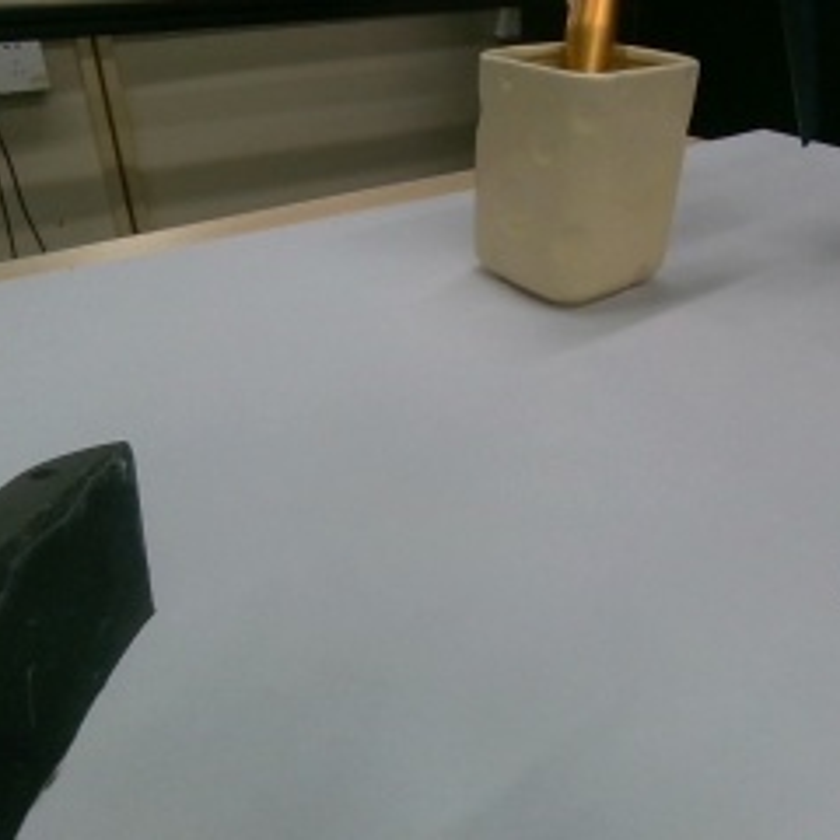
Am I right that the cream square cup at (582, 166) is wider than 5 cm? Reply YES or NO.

YES

